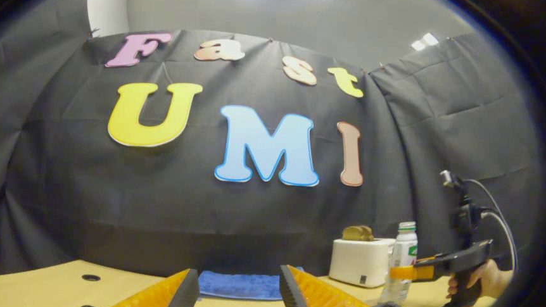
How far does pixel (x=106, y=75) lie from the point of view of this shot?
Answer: 0.609 m
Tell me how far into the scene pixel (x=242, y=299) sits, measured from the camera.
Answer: 0.384 m
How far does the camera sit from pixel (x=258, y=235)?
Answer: 0.584 m
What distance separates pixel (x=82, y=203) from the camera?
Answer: 0.409 m
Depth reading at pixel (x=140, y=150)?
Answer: 0.551 m
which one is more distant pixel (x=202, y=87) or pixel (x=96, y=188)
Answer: pixel (x=202, y=87)
